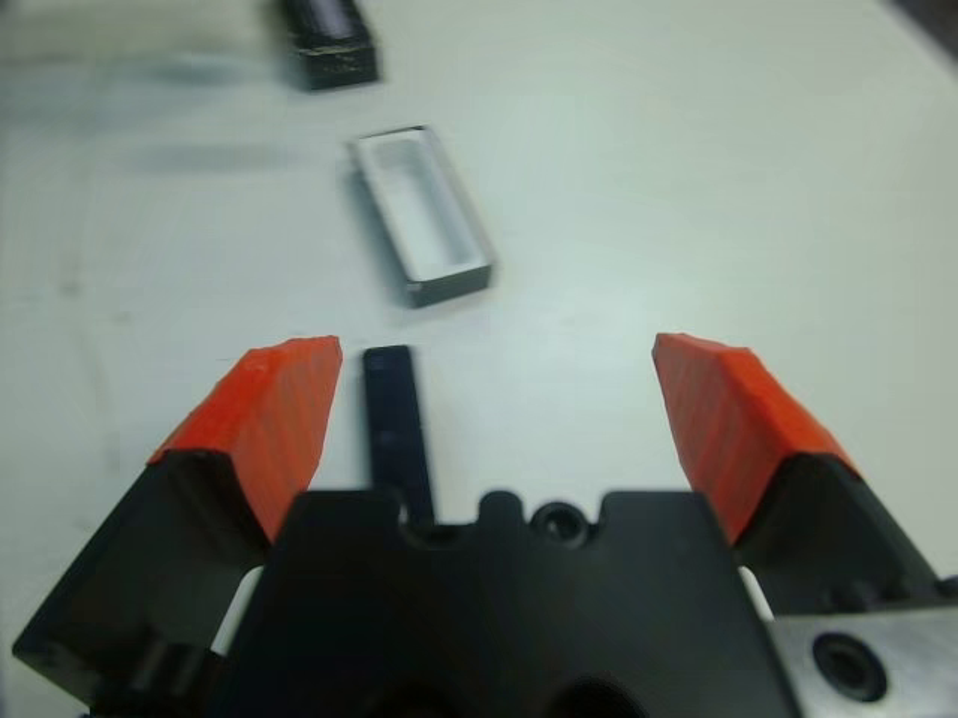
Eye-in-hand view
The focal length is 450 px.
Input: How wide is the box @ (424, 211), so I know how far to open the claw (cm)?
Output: Roughly 5.1 cm.
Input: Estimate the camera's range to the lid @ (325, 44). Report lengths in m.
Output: Roughly 0.268 m.
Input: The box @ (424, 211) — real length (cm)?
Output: Roughly 10.7 cm.
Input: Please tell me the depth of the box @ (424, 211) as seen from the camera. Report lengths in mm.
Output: Roughly 260 mm.
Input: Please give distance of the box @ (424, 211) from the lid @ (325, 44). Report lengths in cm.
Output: Roughly 12.2 cm.
